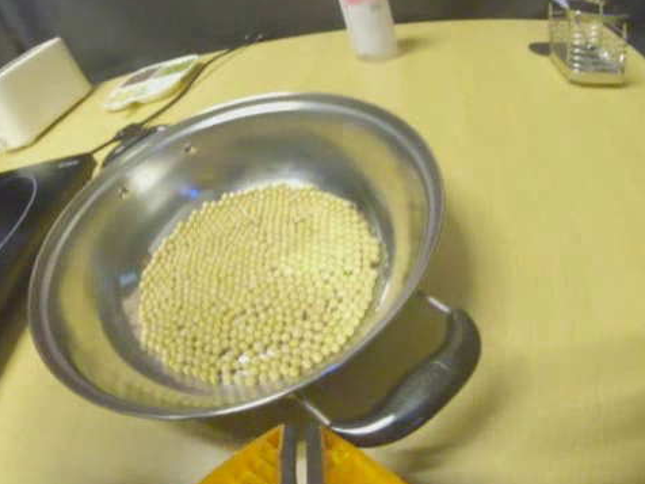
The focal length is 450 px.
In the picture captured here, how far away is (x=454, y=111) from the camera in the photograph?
416 mm

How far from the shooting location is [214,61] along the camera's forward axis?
69.1cm

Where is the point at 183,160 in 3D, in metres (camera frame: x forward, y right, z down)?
(0.357, -0.119, -0.081)

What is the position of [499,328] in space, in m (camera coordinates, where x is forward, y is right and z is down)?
(0.241, 0.106, 0.058)

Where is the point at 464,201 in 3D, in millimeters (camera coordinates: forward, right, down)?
(324, 110, -36)

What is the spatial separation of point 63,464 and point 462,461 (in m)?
0.25

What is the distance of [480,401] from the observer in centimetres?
21.1

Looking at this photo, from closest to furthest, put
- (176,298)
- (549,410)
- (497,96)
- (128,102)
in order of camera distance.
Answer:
(549,410) → (176,298) → (497,96) → (128,102)

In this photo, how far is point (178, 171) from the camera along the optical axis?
35.8cm

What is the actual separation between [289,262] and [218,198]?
0.368ft

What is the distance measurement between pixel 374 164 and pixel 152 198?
18.8cm

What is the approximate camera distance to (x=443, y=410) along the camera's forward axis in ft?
0.70

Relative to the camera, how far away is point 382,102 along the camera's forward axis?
455 millimetres

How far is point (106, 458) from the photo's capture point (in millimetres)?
221

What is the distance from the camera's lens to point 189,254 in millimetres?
330

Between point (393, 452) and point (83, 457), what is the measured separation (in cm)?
20.1

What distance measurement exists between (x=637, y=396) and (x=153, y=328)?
315 mm

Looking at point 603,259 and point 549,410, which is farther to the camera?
point 603,259

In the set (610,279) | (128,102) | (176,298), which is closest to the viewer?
(610,279)

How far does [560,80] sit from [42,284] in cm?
56.2

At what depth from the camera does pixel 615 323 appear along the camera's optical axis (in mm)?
221

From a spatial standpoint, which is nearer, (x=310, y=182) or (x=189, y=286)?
(x=189, y=286)

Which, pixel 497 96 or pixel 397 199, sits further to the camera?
pixel 497 96
